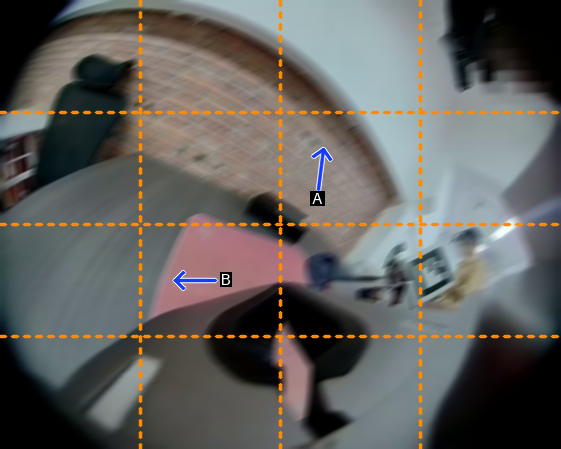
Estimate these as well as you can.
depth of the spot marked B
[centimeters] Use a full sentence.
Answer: The spot marked B lies at roughly 17.0 centimetres from the camera.
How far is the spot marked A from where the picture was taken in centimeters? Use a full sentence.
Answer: The depth of the spot marked A is 67.0 centimetres.
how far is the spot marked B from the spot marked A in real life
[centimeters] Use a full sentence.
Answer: The actual distance between the spot marked A and the spot marked B is close to 81.3 centimetres.
